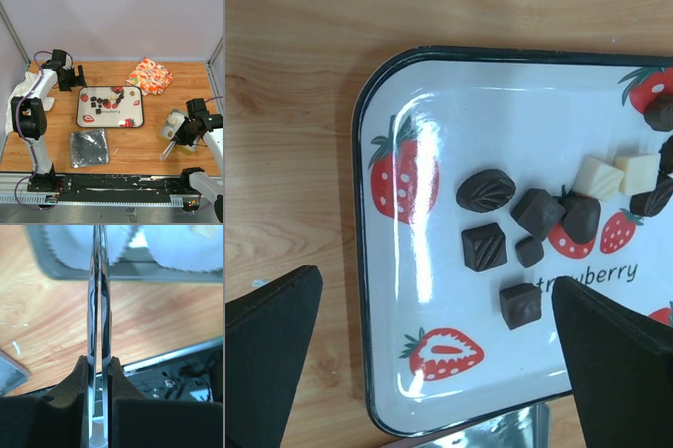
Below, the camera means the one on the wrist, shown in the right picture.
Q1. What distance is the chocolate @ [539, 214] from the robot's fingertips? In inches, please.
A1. 5.1

